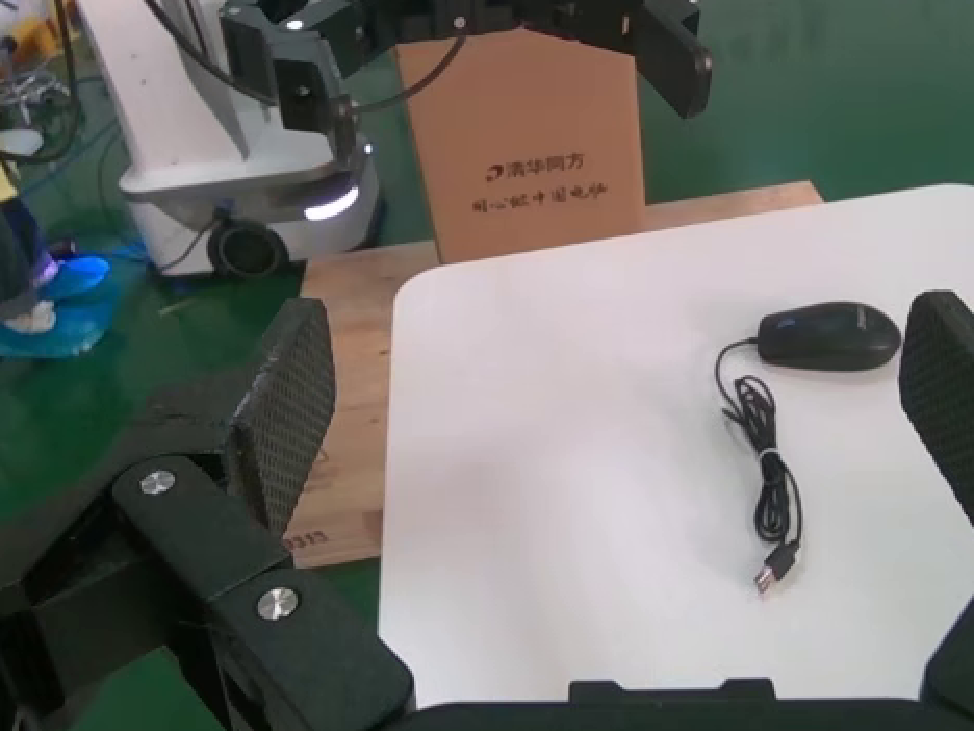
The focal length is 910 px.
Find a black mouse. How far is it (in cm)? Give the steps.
Pixel: (829, 336)
Edges: (826, 303), (826, 371)
Apparent span = 371 − 303 = 68 px
True span ≈ 5.2 cm
Distance = focal length × true span / apparent span = 910 × 5.2 / 68 = 69.6 cm
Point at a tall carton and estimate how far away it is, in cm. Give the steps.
Pixel: (523, 161)
Edges: (416, 159), (640, 121)
Apparent span = √((640 − 416)² + (159 − 121)²) = 227 px
True span ≈ 38.3 cm
Distance = focal length × true span / apparent span = 910 × 38.3 / 227 = 153.5 cm
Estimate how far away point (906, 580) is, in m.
0.532
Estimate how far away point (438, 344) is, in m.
0.736
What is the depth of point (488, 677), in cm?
49.4
